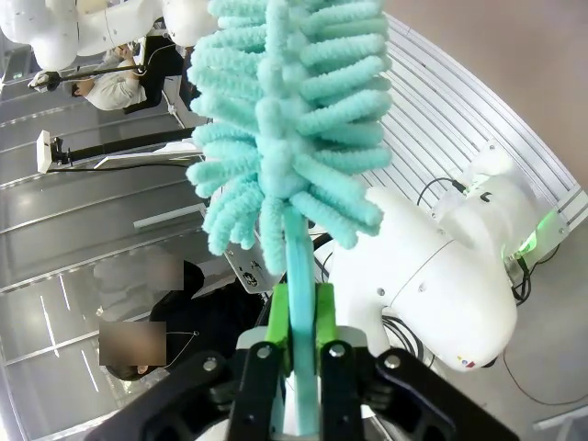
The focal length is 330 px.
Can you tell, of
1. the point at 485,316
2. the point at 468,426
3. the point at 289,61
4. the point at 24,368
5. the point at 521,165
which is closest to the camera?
the point at 468,426

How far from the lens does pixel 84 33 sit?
57.2cm

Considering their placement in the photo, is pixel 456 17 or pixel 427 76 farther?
pixel 427 76

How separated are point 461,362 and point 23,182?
3857mm

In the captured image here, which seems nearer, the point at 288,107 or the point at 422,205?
the point at 288,107

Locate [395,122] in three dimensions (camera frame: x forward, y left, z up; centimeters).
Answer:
(72.1, -24.0, 24.1)

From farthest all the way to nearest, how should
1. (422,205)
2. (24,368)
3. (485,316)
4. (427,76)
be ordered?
(24,368), (422,205), (427,76), (485,316)

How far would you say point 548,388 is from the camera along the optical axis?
1116mm

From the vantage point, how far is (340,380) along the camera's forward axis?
0.09 m

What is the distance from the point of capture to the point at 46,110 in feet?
10.52

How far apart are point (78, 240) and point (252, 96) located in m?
3.20

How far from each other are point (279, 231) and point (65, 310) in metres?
2.97

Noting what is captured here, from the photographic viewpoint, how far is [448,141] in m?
0.62

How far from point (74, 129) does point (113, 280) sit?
81.26 inches

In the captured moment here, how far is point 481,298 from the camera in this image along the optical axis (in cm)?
30.0

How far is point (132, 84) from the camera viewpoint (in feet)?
7.79

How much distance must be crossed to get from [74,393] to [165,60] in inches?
108.19

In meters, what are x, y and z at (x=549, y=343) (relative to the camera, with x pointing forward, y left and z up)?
(1.111, -1.174, -0.536)

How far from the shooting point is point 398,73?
0.67 meters

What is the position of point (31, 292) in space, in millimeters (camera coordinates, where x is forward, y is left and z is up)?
(2181, 2258, -578)

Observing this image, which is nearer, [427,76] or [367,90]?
[367,90]

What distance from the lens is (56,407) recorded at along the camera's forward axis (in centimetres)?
181.2

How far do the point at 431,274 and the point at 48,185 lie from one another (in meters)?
3.65
